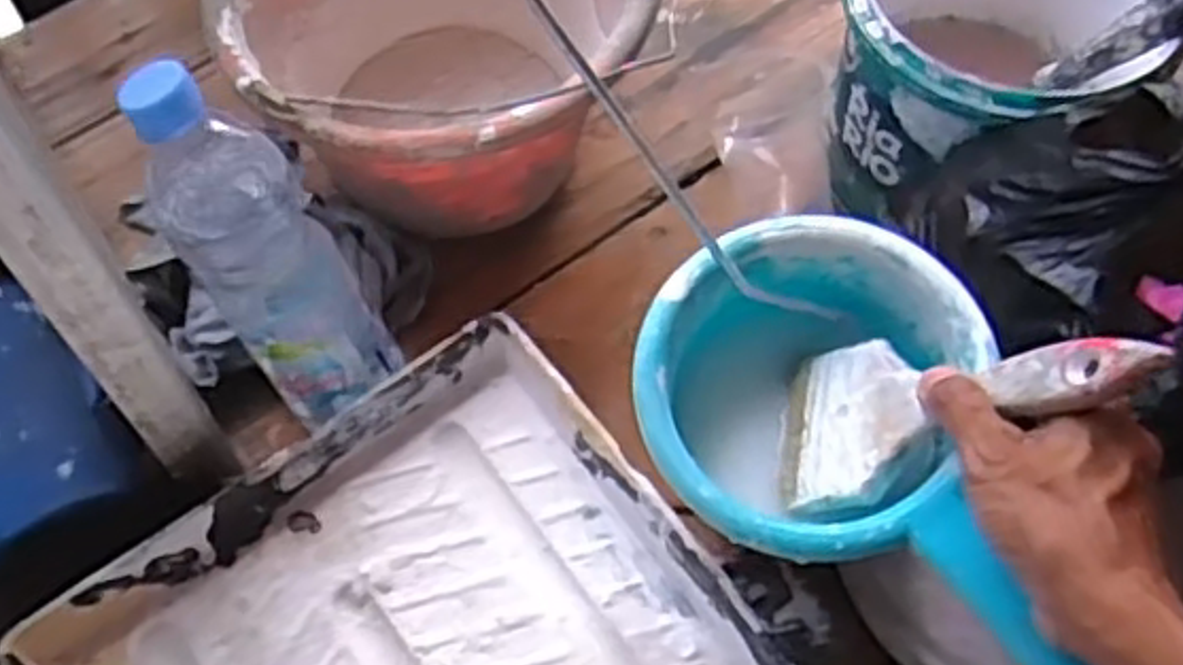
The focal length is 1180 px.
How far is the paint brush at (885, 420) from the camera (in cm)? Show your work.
Edge pixels: (786, 507), (1167, 346)
Physical span across the line of sight ~ 17.0 cm
Span in pixels = sqrt((1167 - 786)**2 + (507 - 346)**2) = 414 px
Depth = focal length * physical span / span in pixels = 1180 * 17.0 / 414 = 48.5 cm
